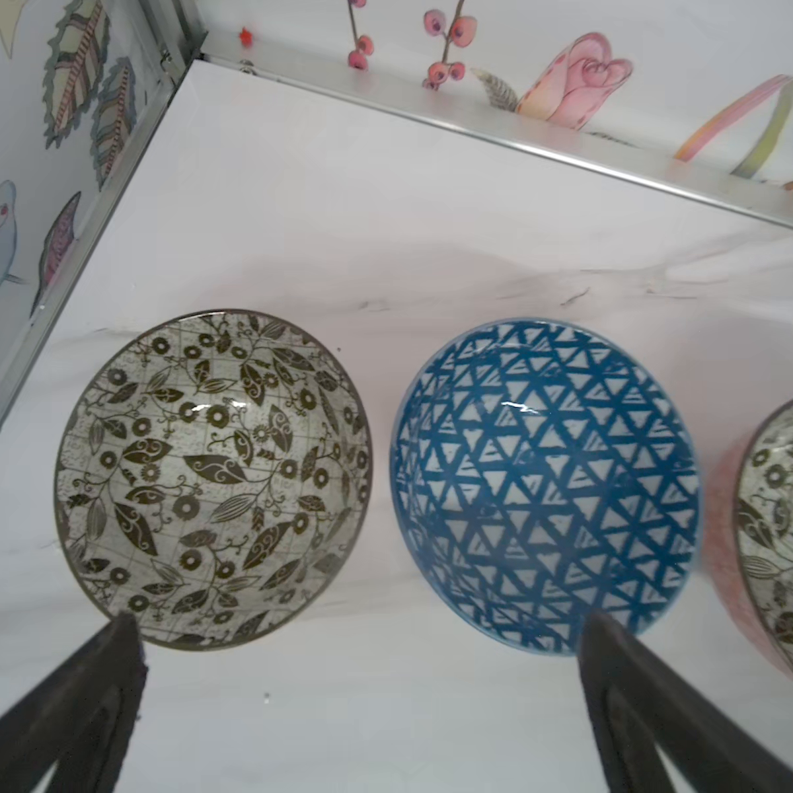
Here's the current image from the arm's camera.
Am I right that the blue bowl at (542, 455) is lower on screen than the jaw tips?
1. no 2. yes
1

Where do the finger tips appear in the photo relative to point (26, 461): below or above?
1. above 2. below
2

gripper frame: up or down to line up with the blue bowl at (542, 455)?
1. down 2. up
1

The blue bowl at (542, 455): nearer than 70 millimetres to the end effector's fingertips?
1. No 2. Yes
1

